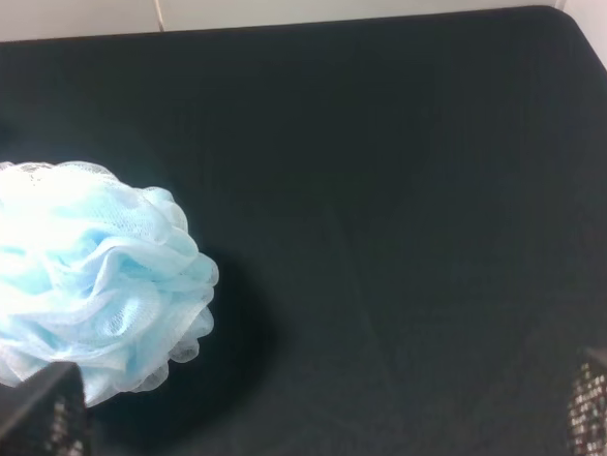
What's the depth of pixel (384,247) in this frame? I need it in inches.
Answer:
I'd say 18.7 inches.
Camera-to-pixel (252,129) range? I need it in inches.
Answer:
It's roughly 22.3 inches from the lens.
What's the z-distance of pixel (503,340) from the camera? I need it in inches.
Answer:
It's about 16.6 inches away.
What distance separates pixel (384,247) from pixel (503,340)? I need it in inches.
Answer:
Approximately 4.2 inches.
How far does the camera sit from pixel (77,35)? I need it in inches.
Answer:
Around 27.0 inches.
